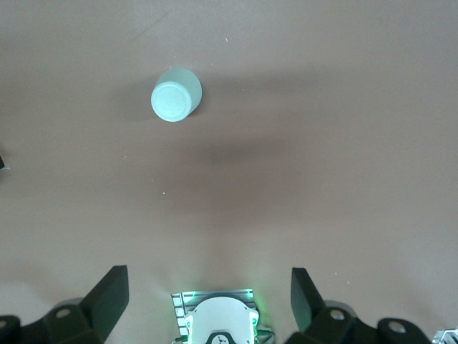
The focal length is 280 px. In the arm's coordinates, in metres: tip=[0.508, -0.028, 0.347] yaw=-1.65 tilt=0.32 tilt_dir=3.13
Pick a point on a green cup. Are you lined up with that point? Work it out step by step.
Green cup: at (174, 94)
Going straight down, the gripper lands at: (217, 121)
Gap right in the image ≈ -0.056 m
Gap up in the image ≈ 0.060 m
Image right, in the arm's axes = (cos(yaw), sin(yaw)) = (cos(-1.65), sin(-1.65)) = (-0.079, -0.997)
Image up, in the arm's axes = (-sin(yaw), cos(yaw)) = (0.997, -0.079)
Move = gap right × image right + gap up × image up = -0.056 × (-0.079, -0.997) + 0.060 × (0.997, -0.079) = (0.064, 0.051) m
Target = tip + move = (0.508, -0.028) + (0.064, 0.051) = (0.572, 0.023) m
Length of the move = √(0.064² + 0.051²) = 0.082 m
Lined up (within 0.02 m)? 0.082 ≥ 0.02, so no
